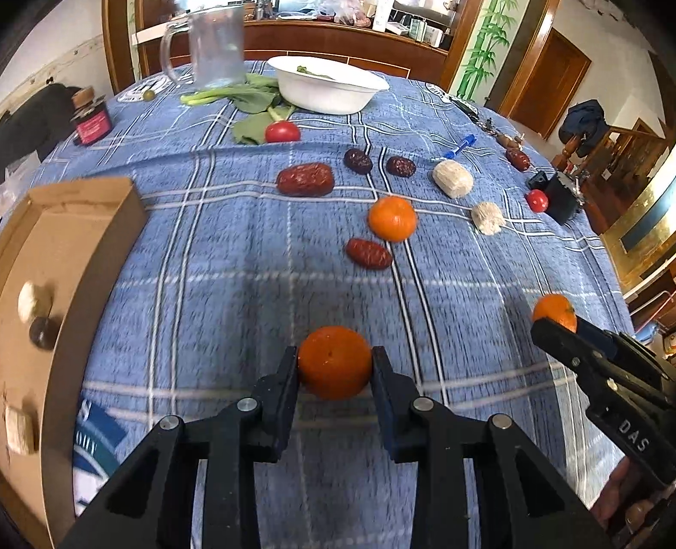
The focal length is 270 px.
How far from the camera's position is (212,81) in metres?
0.266

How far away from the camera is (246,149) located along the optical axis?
0.686 ft

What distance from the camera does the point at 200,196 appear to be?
0.182 m

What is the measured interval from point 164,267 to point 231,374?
3.34 inches

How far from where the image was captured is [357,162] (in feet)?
0.711

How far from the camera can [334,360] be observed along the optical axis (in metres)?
0.099

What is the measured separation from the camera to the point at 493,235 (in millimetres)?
217

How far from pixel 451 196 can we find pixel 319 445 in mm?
230

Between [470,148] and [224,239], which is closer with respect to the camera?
[224,239]

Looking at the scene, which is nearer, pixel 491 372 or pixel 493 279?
pixel 491 372

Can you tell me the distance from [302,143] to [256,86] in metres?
0.174

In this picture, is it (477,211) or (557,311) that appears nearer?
(557,311)

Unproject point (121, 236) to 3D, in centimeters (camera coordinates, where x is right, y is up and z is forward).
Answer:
(-14.6, 2.7, 13.3)

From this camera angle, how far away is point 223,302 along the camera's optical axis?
0.141 m

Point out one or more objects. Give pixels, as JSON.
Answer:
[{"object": "cardboard box", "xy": [85, 236]}]

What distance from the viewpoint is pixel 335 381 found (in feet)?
0.320

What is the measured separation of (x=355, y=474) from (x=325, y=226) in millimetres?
157

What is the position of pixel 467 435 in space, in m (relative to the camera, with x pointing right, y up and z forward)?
(0.039, -0.048, 0.062)
